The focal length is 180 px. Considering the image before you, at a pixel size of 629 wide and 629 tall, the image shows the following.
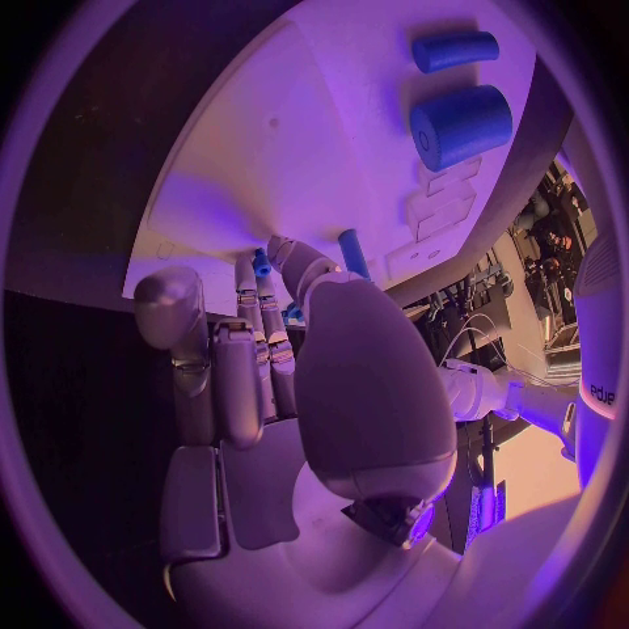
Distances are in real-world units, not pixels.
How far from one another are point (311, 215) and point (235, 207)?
0.057 m

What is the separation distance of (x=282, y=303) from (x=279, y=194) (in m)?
0.172

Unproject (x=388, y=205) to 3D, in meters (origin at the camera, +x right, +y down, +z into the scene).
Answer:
(0.070, -0.078, 0.137)

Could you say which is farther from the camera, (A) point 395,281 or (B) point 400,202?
(A) point 395,281

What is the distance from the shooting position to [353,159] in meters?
0.094

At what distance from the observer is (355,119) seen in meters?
0.072

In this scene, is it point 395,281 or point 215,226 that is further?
point 395,281

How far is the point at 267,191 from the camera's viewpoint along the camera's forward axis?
3.95 inches

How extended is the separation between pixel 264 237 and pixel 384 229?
0.405 ft

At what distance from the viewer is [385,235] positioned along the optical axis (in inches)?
6.99

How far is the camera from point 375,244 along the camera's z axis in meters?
0.189

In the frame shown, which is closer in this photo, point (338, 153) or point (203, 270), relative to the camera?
point (338, 153)

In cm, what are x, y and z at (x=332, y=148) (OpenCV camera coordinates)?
(1.3, -7.8, 8.6)

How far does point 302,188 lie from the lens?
0.106 metres

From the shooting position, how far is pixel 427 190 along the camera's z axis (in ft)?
0.364

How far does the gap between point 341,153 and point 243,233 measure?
0.272 feet

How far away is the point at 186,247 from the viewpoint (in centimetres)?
11.3

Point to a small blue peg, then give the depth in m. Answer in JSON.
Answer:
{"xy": [353, 253], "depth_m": 0.134}
